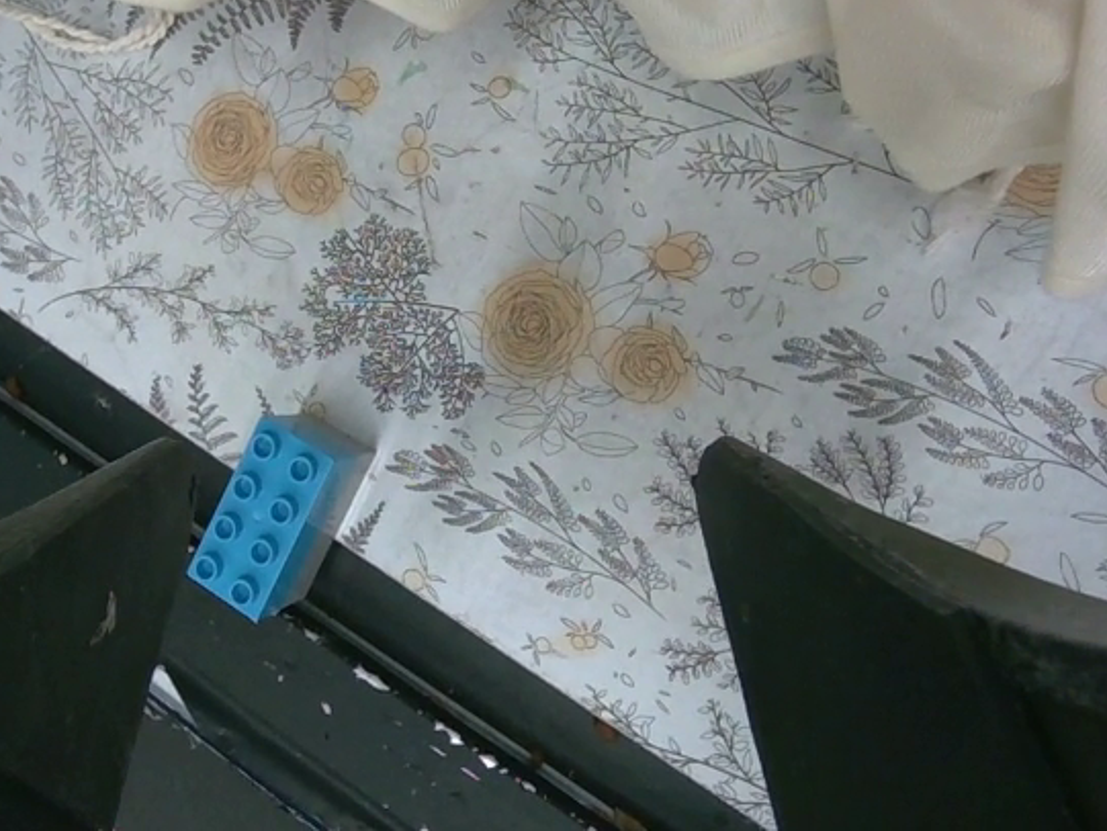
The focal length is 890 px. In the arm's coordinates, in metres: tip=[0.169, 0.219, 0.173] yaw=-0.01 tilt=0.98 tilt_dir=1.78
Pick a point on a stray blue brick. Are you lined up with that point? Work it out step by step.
Stray blue brick: at (303, 463)
Going straight down, the gripper lands at: (600, 435)
Error right in the picture ≈ -0.092 m
Error up in the picture ≈ -0.009 m
Picture right, in the arm's axes = (cos(yaw), sin(yaw)) = (cos(-0.01), sin(-0.01)) = (1.000, -0.010)
Picture up, in the arm's axes = (-sin(yaw), cos(yaw)) = (0.010, 1.000)
Move = error right * picture right + error up * picture up = -0.092 * (1.000, -0.010) + (-0.009) * (0.010, 1.000) = (-0.092, -0.008) m
Target = tip + move = (0.169, 0.219) + (-0.092, -0.008) = (0.077, 0.211) m
Length of the move = sqrt((-0.092)^2 + (-0.008)^2) = 0.092 m
Lined up (within 0.02 m)? 0.092 >= 0.02, so no
